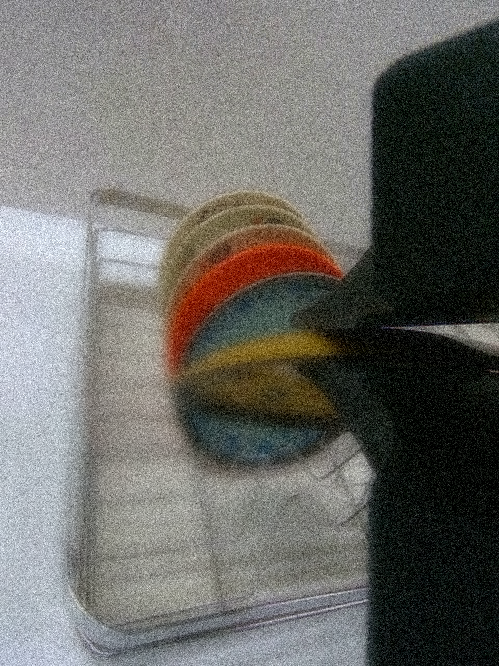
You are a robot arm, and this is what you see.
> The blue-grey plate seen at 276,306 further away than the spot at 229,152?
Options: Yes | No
No
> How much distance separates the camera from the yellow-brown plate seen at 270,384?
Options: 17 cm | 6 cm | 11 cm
17 cm
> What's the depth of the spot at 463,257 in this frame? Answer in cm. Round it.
3 cm
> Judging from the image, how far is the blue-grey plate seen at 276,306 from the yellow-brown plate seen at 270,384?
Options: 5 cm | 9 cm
9 cm
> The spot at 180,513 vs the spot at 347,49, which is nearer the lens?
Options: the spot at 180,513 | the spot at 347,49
the spot at 180,513
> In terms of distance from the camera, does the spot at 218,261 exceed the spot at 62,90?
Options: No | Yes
No
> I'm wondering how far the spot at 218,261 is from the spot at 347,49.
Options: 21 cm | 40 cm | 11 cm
40 cm
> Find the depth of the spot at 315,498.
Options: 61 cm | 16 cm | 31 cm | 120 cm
31 cm
